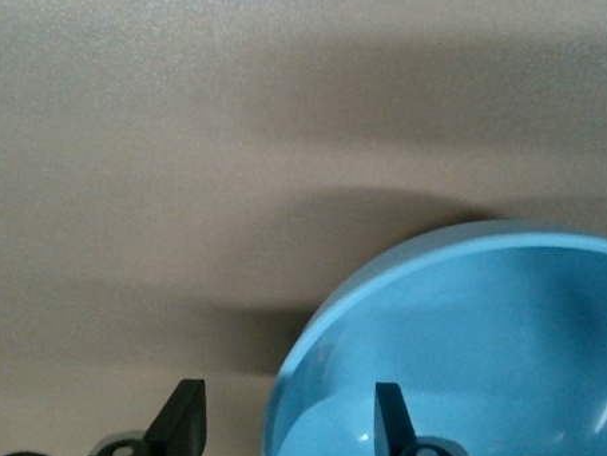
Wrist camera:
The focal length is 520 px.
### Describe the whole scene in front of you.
A shiny blue bowl sits on a plain beige-grey surface, partly cut off by the edge of the view. Soft shadows spread across the surface beside it. Two dark gripper fingers reach in from the bottom, one of them in front of the bowl.

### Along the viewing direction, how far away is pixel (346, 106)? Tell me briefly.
Close to 6.4 in.

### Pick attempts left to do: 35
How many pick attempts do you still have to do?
I have 35 pick attempts left to do.

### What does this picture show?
It shows a blue bowl on a plain beige-grey surface, with the dark fingers of a gripper at the bottom edge.

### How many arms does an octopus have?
An octopus has eight arms.

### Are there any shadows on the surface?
Yes, there are.

